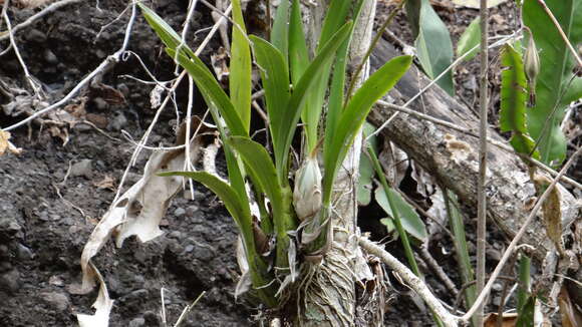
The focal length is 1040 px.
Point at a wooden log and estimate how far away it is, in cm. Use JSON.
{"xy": [463, 154], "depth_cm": 165.3}
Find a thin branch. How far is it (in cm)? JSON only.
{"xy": [439, 78], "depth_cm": 161.8}
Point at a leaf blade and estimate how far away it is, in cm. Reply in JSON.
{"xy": [359, 116], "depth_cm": 121.1}
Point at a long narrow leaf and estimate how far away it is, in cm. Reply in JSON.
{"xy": [305, 92], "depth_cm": 118.6}
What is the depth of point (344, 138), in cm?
122.3
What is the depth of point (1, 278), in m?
1.60
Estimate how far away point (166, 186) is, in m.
1.47
